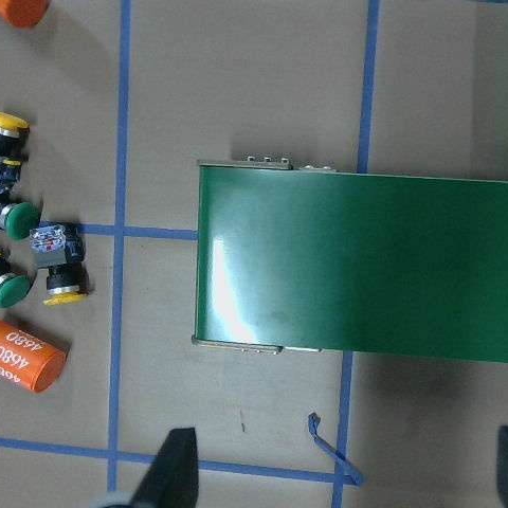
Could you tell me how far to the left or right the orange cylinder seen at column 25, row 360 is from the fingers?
left: 0.287 m
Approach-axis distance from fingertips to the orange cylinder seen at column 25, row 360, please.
0.303 m
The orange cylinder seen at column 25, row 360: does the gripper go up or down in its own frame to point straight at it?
down
